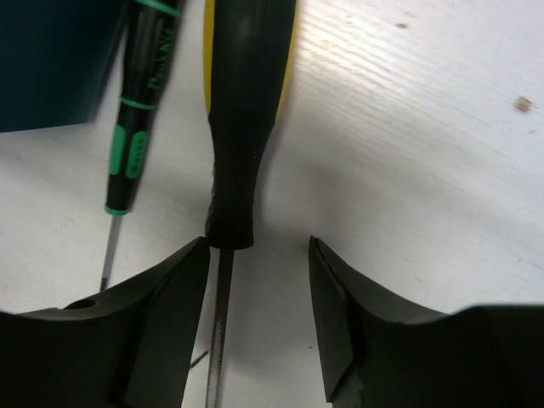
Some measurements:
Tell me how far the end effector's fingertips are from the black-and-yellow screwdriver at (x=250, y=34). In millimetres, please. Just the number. 85
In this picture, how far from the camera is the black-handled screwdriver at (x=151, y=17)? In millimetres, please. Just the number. 113
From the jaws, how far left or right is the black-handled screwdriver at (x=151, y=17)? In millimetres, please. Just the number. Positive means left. 35
